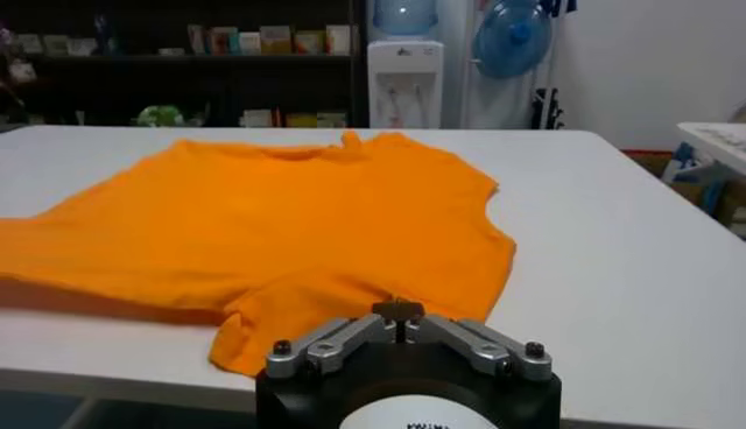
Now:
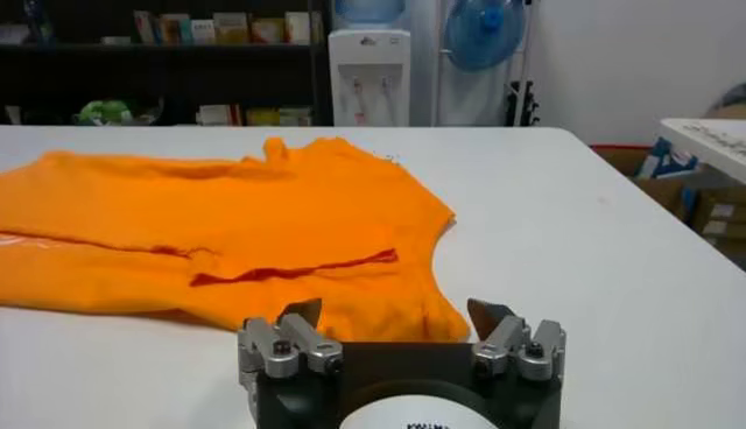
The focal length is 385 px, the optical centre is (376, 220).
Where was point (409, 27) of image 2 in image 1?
[441, 39]
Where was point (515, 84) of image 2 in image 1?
[541, 91]
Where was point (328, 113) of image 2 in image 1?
[364, 117]
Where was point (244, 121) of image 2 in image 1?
[283, 125]
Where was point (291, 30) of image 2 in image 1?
[332, 42]
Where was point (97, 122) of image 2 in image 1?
[152, 126]
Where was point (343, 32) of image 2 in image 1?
[381, 43]
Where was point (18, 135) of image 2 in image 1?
[131, 135]
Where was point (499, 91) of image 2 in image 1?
[525, 98]
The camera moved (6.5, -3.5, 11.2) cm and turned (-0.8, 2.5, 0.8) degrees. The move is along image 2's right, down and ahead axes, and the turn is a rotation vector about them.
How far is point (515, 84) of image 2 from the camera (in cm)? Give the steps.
In image 1: (541, 91)
Lens distortion: small
Corrected for the turn = (541, 91) rotated by (0.8, -2.5, -0.8) degrees = (520, 85)
Shift in x = 520 − 515 = 5 px, too small to triangulate
Depth ≈ 168.2 cm
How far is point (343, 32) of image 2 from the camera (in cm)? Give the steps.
In image 1: (381, 43)
Lens distortion: small
Corrected for the turn = (381, 43) rotated by (0.8, -2.5, -0.8) degrees = (362, 36)
Shift in x = 362 − 343 = 19 px
Pixels from centre = 362 − 376 = -14 px
Depth = (focal length × move right − pixels from centre × move ahead) ÷ shift = (385 × 6.5 − (-14) × 11.2) ÷ 19 = (2502.5 − (-156.8)) ÷ 19 = 2659.3 ÷ 19 = 140.0 cm
